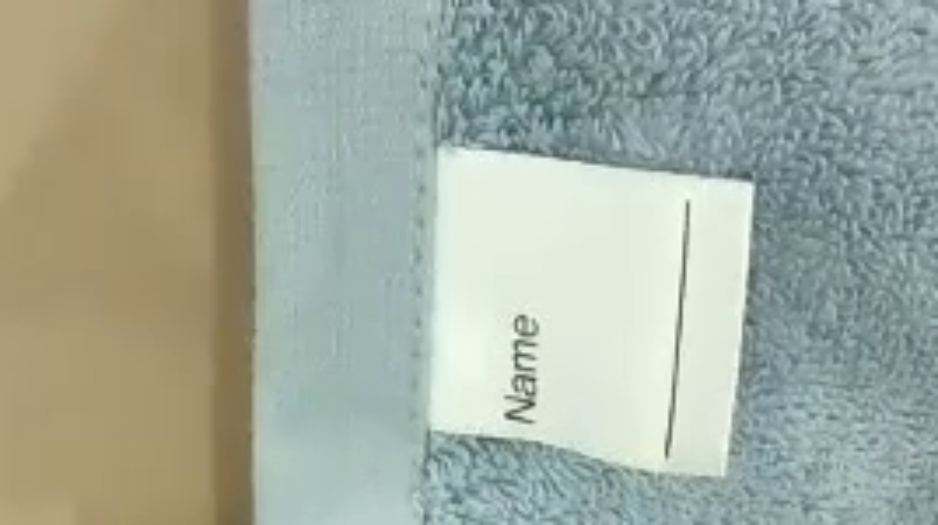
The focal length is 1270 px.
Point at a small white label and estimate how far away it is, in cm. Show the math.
Pixel: (586, 281)
Edge pixels: (436, 295), (739, 330)
Span in the image = sqrt((739 - 436)^2 + (330 - 295)^2) = 305 px
Physical span ≈ 3.3 cm
Depth = focal length * physical span / span in the image = 1270 * 3.3 / 305 = 13.7 cm
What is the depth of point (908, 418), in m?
0.140
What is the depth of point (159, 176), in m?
0.126
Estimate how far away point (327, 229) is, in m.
0.128
